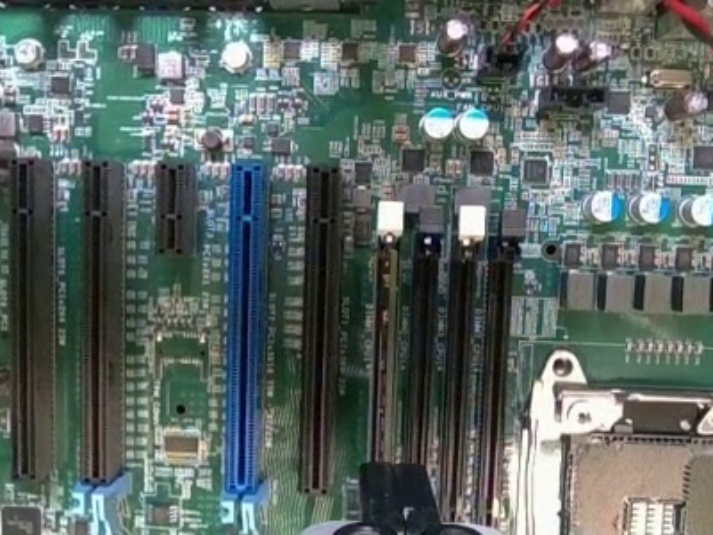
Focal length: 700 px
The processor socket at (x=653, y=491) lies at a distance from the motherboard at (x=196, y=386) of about 0.13m.
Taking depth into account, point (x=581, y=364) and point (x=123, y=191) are 0.14m apart.
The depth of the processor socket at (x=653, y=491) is 0.20m.
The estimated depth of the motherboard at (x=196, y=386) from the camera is 0.20m.
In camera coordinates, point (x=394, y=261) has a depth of 0.17m.
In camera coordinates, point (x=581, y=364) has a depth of 0.20m.
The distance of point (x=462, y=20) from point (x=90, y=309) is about 0.13m.
